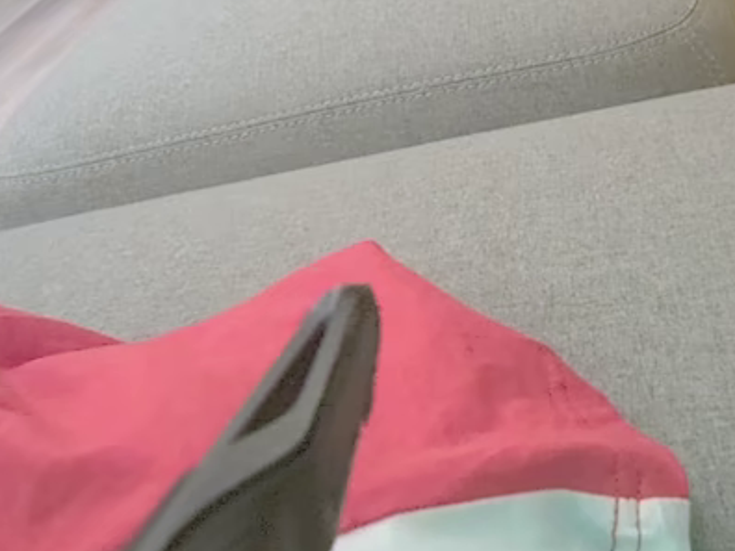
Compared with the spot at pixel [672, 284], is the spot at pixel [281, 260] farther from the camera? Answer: yep
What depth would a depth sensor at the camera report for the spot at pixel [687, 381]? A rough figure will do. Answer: In camera coordinates, the spot at pixel [687, 381] has a depth of 237 mm.
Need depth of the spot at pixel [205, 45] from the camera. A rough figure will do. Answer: The scene depth at the spot at pixel [205, 45] is 680 mm.
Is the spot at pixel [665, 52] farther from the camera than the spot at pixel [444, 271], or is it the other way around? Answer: Of the spot at pixel [665, 52] and the spot at pixel [444, 271], the one farther from the camera is the spot at pixel [665, 52].
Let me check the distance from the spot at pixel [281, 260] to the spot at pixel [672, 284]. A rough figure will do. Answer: Straight-line distance, the spot at pixel [281, 260] to the spot at pixel [672, 284]: 155 mm.
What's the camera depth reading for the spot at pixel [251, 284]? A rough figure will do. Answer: In this image, the depth of the spot at pixel [251, 284] is roughly 353 mm.
